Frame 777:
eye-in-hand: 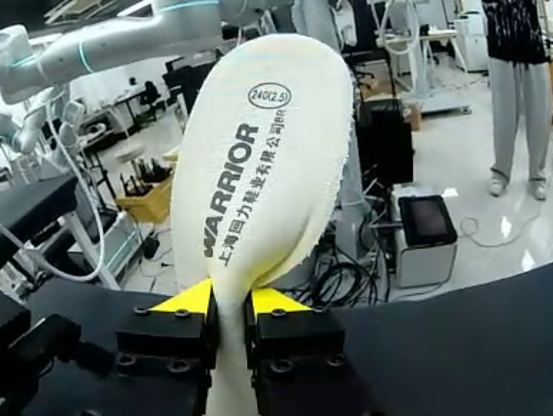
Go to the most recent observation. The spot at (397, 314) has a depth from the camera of 31.6 centimeters.
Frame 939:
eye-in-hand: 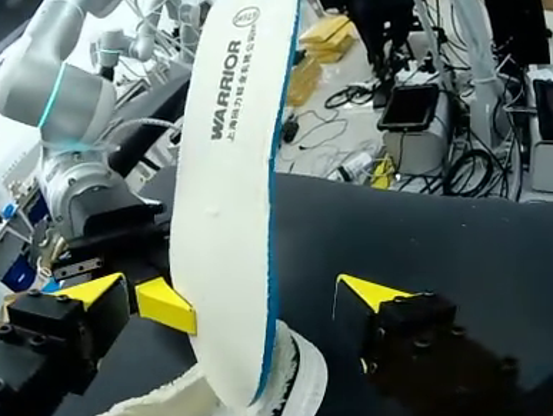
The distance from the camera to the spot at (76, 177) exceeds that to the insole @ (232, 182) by 12.8 centimeters.
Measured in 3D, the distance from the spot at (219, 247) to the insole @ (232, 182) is 3.2 centimeters.
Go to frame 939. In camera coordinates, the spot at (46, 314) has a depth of 5.9 centimeters.
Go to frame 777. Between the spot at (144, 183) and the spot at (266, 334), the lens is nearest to the spot at (266, 334).
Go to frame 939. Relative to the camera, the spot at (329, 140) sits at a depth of 174.8 centimeters.
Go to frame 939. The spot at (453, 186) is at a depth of 95.5 centimeters.
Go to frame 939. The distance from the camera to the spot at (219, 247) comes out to 13.9 centimeters.
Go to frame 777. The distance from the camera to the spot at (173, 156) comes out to 267.1 centimeters.
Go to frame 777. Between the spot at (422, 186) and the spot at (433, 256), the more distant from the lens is the spot at (422, 186).
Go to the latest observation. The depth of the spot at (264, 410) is 14.9 centimeters.
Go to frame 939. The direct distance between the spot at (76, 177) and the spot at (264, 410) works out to 27.2 centimeters.
